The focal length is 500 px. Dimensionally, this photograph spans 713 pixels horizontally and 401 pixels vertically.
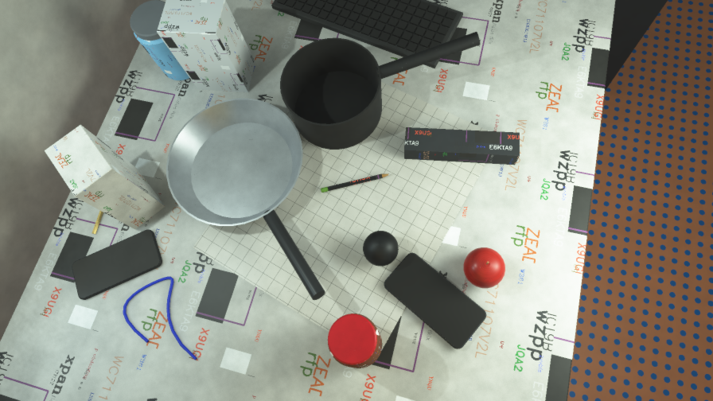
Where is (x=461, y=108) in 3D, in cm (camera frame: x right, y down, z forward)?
(18.9, -16.6, 89.5)

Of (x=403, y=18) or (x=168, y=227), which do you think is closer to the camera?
(x=168, y=227)

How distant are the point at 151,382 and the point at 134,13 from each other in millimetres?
621

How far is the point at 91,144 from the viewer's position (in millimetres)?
742

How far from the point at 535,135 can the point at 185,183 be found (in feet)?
2.033

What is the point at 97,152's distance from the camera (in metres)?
0.737

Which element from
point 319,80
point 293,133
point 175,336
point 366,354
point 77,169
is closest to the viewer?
point 366,354

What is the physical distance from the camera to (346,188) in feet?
2.828

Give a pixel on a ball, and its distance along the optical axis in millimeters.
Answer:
(380, 248), 763 millimeters

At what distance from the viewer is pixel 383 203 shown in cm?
84.7

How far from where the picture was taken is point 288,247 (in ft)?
2.544

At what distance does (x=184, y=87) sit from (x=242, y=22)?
0.180 metres

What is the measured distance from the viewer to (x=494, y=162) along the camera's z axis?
84.6 cm

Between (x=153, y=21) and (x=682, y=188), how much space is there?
5.682 feet

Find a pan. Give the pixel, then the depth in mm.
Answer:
[239,170], 889 mm

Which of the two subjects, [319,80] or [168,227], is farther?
[319,80]

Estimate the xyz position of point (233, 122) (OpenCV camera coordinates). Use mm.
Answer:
(-228, -144, 920)

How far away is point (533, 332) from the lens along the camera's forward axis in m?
0.756

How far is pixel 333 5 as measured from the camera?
0.978 meters

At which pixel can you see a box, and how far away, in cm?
[461, 145], 82.7 cm
